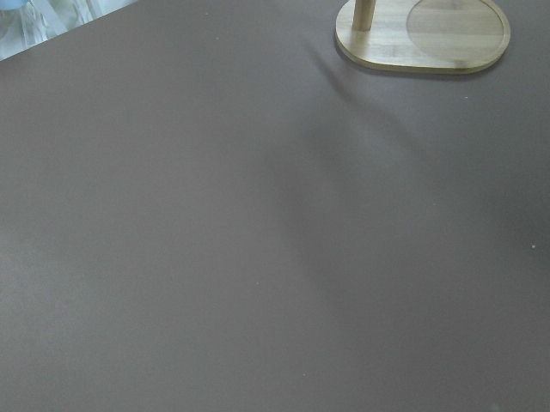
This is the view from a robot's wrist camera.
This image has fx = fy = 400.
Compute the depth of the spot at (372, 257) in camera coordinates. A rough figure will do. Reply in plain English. The depth is 41 cm.
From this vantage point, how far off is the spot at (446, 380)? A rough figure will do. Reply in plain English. The camera is 36 cm from the spot at (446, 380).
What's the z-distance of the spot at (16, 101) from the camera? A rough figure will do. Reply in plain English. Approximately 52 cm.
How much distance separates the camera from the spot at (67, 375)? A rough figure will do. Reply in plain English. The camera is 39 cm from the spot at (67, 375).
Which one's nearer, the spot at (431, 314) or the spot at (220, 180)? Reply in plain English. The spot at (431, 314) is closest.
